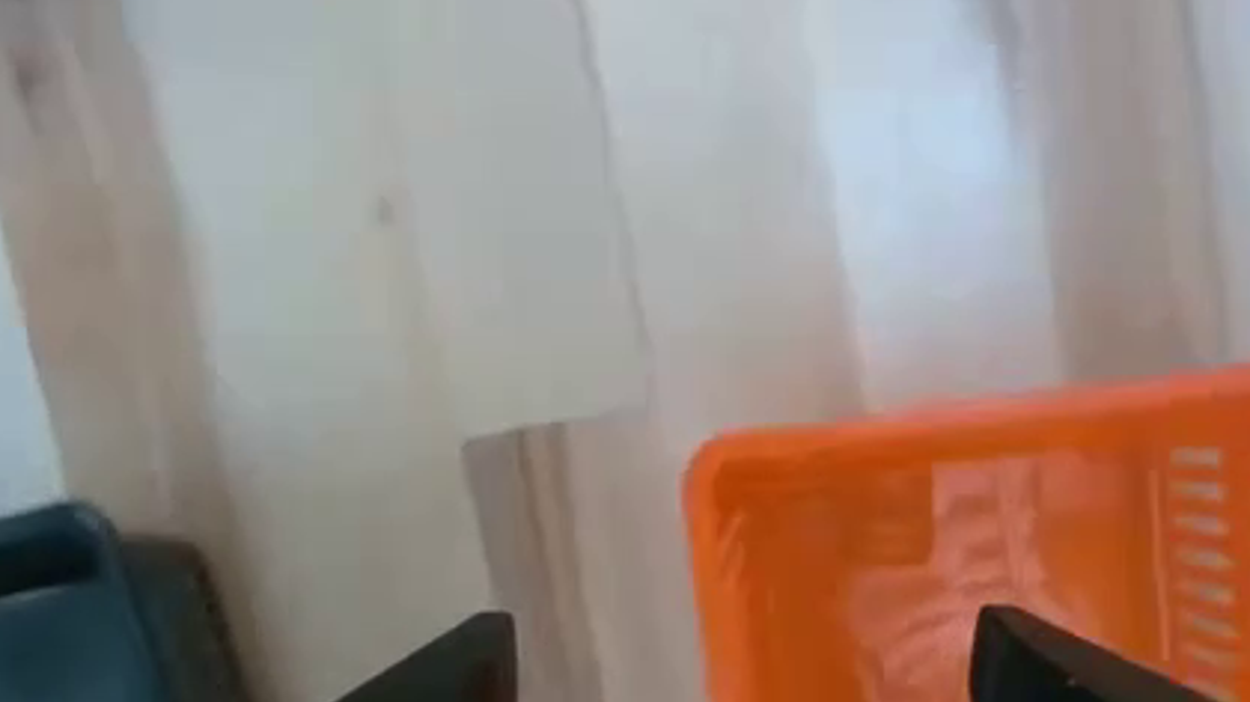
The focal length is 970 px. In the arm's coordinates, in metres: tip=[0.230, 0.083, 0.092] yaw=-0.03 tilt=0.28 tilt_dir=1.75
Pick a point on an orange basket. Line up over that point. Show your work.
Orange basket: pixel (1159, 510)
Spot straight below the gripper: (740, 582)
Gap right in the picture: about 0.091 m
Gap up in the picture: about 0.008 m
Picture right, in the arm's axes = (cos(yaw), sin(yaw)) = (cos(-0.03), sin(-0.03)) = (1.000, -0.030)
Picture up, in the arm's axes = (-sin(yaw), cos(yaw)) = (0.030, 1.000)
Move = gap right * picture right + gap up * picture up = 0.091 * (1.000, -0.030) + 0.008 * (0.030, 1.000) = (0.091, 0.005) m
Target = tip + move = (0.230, 0.083) + (0.091, 0.005) = (0.321, 0.088) m
Length of the move = sqrt(0.091^2 + 0.005^2) = 0.091 m
Lined up before moving (within 0.02 m)? 0.091 >= 0.02, so no
